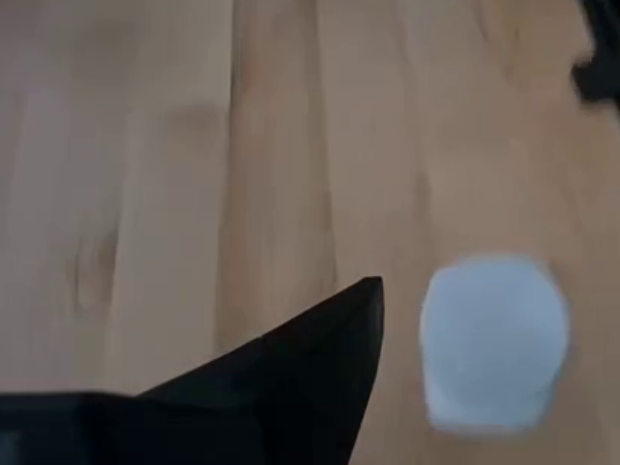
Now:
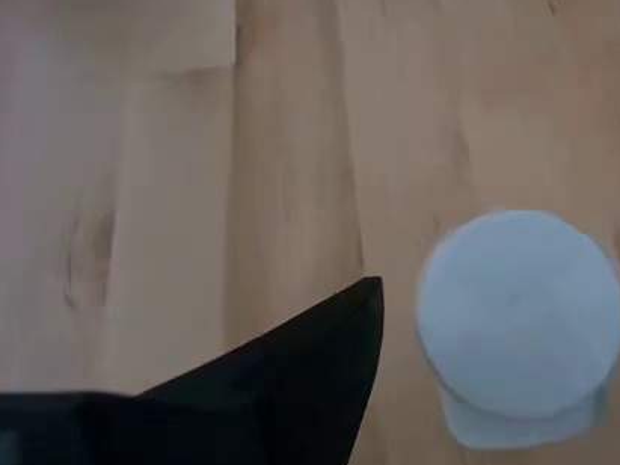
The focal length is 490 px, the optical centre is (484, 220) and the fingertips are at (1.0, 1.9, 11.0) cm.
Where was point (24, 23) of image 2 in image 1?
[31, 64]
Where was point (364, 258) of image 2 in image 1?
[338, 278]
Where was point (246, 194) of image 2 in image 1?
[237, 220]
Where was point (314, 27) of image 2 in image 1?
[301, 78]
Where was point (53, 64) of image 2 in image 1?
[58, 101]
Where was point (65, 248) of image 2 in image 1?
[73, 262]
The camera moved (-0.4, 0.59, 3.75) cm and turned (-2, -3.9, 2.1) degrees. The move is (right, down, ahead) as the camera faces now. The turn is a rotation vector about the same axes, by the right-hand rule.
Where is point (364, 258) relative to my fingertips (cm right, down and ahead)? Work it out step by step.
In image 1: (338, 278)
Lens distortion: small
With the camera's turn undone = (338, 278) rotated by (2, 3.9, -2.1) degrees = (376, 264)
Parallax in x = 376 - 364 = 12 px
Pixels from centre = 376 - 484 = -108 px
Depth = (focal length · move right - pixels from centre · move ahead) / parallax = (490 · (-0.4) - (-108) · 3.75) / 12 = (-196 - (-405)) / 12 = 209 / 12 = 17.4 cm
Right of the camera = (x - centre x) · depth / focal length = (364 - 484) · 17.4 / 490 = -4.3 cm
Down from the camera = (y - centre y) · depth / focal length = (258 - 220) · 17.4 / 490 = 1.3 cm
From the fingertips = (right, down, depth) - fingertips = (-4.3, 1.3, 17.4) - (1.0, 1.9, 11.0) = (-5.3, -0.6, 6.4) cm
Is that point where the fingertips would close? no
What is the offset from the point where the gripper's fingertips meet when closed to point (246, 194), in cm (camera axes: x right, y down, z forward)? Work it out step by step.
In image 1: (237, 220)
Lens distortion: small
With the camera's turn undone = (237, 220) rotated by (2, 3.9, -2.1) degrees = (277, 211)
Parallax in x = 277 - 246 = 31 px
Pixels from centre = 277 - 484 = -207 px
Depth = (focal length · move right - pixels from centre · move ahead) / parallax = (490 · (-0.4) - (-207) · 3.75) / 31 = (-196 - (-776.25)) / 31 = 580.25 / 31 = 18.7 cm
Right of the camera = (x - centre x) · depth / focal length = (246 - 484) · 18.7 / 490 = -9.1 cm
Down from the camera = (y - centre y) · depth / focal length = (194 - 220) · 18.7 / 490 = -1.0 cm
From the fingertips = (right, down, depth) - fingertips = (-9.1, -1.0, 18.7) - (1.0, 1.9, 11.0) = (-10.1, -2.9, 7.7) cm
Is that point where the fingertips would close? no
